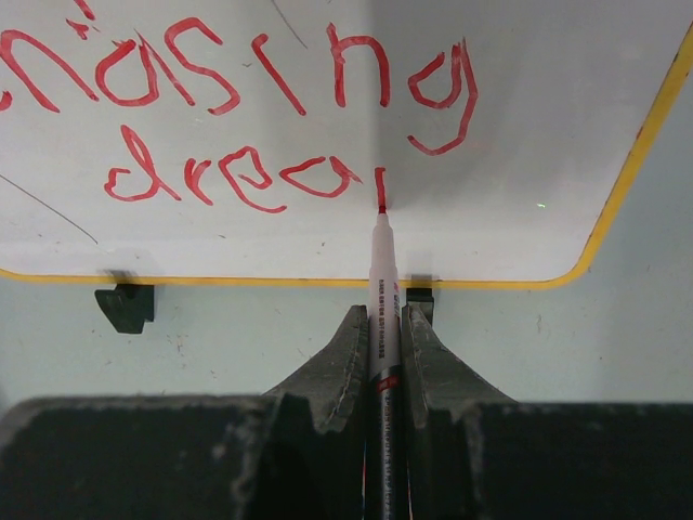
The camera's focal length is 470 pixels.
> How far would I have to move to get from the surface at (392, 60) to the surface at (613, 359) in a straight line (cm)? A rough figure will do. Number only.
19
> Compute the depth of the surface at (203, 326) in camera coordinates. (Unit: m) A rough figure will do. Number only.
0.27
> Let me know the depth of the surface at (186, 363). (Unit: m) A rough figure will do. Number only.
0.27
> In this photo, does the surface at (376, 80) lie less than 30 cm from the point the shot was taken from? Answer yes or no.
Yes
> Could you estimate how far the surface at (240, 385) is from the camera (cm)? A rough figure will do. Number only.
26
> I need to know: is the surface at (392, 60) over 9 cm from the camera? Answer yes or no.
Yes
